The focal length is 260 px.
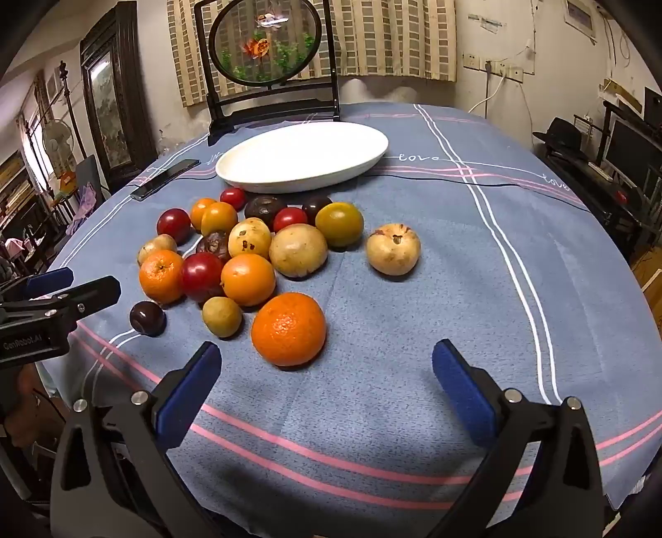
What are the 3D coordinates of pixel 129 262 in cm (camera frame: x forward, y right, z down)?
(23.9, -24.0, -0.8)

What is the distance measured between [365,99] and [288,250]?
1.204 metres

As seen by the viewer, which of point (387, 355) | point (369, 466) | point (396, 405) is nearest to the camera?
point (369, 466)

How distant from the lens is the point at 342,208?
202mm

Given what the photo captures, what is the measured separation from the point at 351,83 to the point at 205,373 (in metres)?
1.310

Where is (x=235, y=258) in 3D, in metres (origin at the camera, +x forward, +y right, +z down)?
(0.174, -0.066, -0.009)

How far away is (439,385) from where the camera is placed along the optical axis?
0.122 metres

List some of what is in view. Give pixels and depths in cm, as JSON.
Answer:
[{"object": "tan fruit", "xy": [393, 248], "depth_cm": 17.4}, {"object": "mandarin", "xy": [289, 329], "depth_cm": 12.8}]

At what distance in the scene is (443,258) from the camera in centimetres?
19.2

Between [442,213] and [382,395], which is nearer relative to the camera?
[382,395]

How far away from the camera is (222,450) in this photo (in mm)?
101

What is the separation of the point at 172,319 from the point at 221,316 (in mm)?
64

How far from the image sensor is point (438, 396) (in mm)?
117

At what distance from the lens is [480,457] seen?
3.34 inches

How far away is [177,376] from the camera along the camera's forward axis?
74 millimetres

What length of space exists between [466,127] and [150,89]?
179.8cm

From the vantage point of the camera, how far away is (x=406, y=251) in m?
0.173

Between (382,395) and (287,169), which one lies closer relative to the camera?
(382,395)
